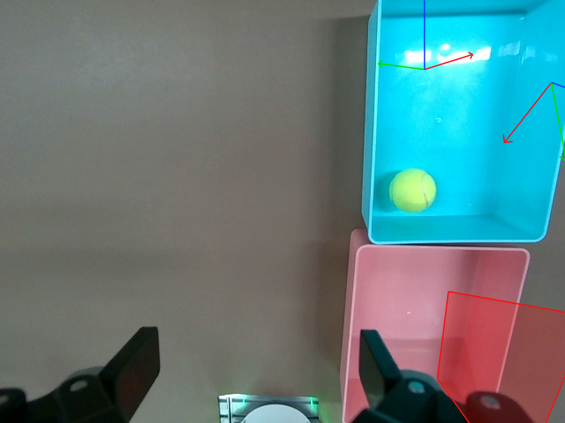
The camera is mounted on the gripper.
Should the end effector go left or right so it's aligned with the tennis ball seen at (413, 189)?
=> Right.
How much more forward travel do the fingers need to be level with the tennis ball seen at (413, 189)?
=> 12.2 inches.
